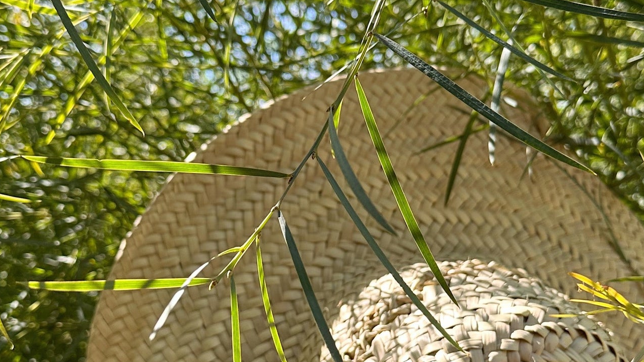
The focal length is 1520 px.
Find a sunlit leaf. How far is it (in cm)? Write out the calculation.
Position in the image: (156, 165)
Opposite edges: (22, 157), (287, 173)
Size in the image = √((287 − 22)² + (173 − 157)²) = 265 px
True size ≈ 11.6 cm
Depth = focal length × true size / size in the image = 1520 × 11.6 / 265 = 66.5 cm
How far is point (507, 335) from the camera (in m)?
0.825
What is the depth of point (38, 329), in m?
1.075
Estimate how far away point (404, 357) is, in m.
0.844
